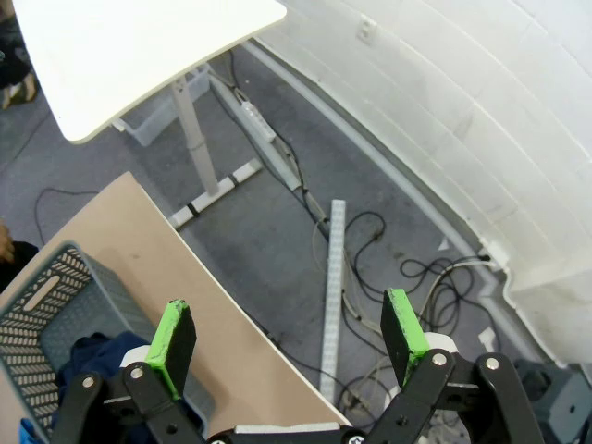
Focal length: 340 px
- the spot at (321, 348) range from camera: 1.3 m
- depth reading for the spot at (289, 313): 1.4 m
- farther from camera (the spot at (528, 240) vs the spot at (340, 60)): the spot at (340, 60)
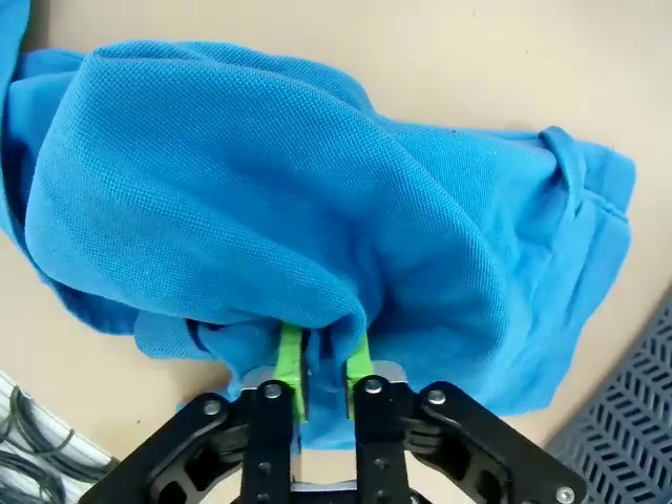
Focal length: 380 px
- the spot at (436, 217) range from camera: 0.1 m
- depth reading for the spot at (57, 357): 0.2 m
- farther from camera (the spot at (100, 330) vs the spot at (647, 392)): the spot at (647, 392)
